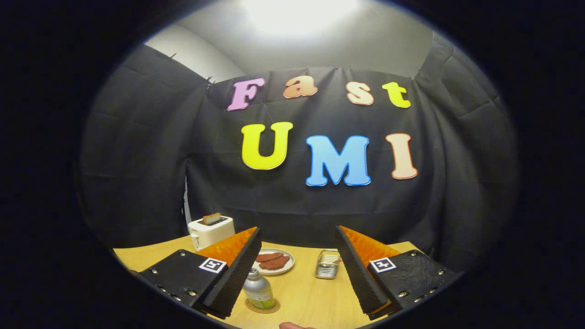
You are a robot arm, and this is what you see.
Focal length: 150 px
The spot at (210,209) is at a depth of 814 millimeters.
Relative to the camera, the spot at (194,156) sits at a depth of 901 millimeters.
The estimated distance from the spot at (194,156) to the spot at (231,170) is 389 millimeters.
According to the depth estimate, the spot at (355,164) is 692 millimeters from the camera.
